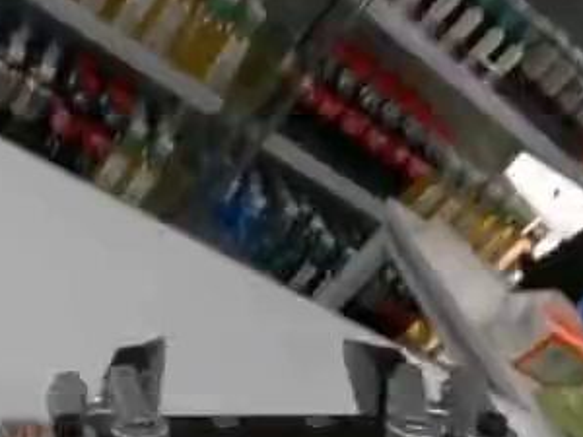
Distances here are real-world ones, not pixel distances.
How far would I have to move to get from the spot at pixel 102,187 to the spot at pixel 438,12 in a straight line? Answer: 0.82 m.
Give an estimate of the distance between the spot at pixel 558,371 and the spot at pixel 399,115. Answer: 0.67 m.
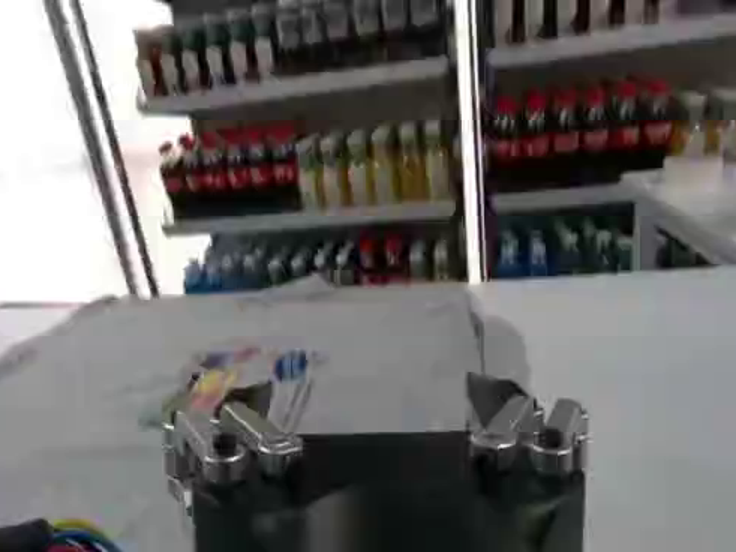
How far would I have to move to get from the spot at pixel 430,260 to the spot at pixel 603,135 in a straight line? Answer: 0.52 m.
Give an estimate of the distance between the spot at pixel 279,378 and the spot at pixel 99,422. Answer: 0.15 m.
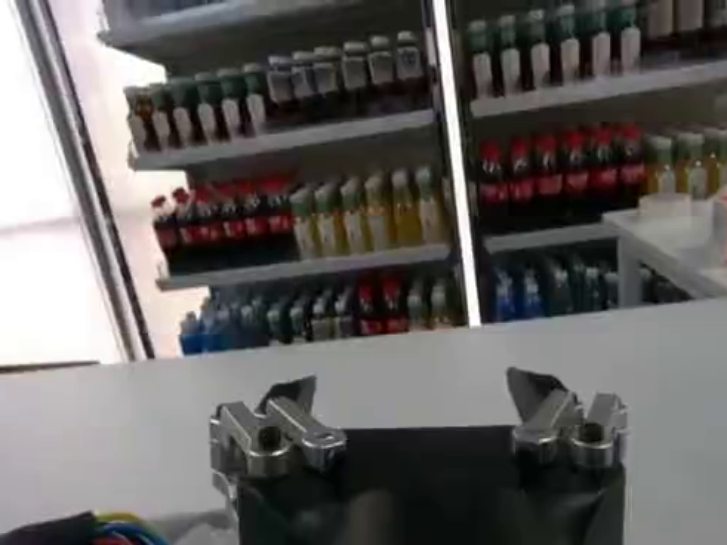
How far would I have to move to get from the spot at pixel 102,135 to the spot at pixel 320,357 in a straight line? Answer: 2.01 m.
Give an estimate of the distance between the spot at pixel 662,162 and the spot at pixel 48,119. Answer: 2.34 m.
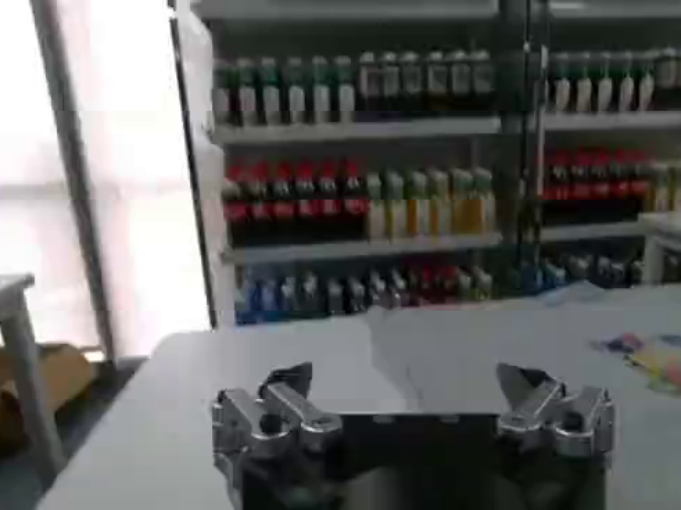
How far would I have to move to get from the spot at pixel 677,150 to the spot at pixel 223,244 in a straight line? Answer: 1.83 m.
Give an estimate of the distance between the spot at pixel 653,43 and the spot at pixel 527,277. Answer: 1.10 m.
